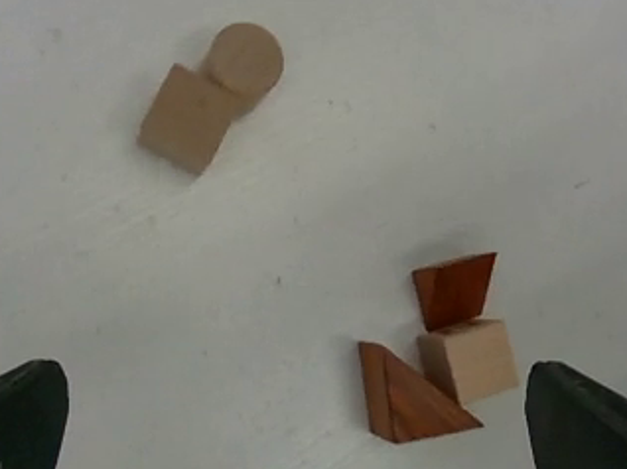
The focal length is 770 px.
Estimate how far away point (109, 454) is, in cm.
31.2
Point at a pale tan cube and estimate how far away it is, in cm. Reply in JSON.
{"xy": [468, 357], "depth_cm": 32.6}
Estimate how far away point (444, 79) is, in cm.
36.0
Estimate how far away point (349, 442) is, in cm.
34.2
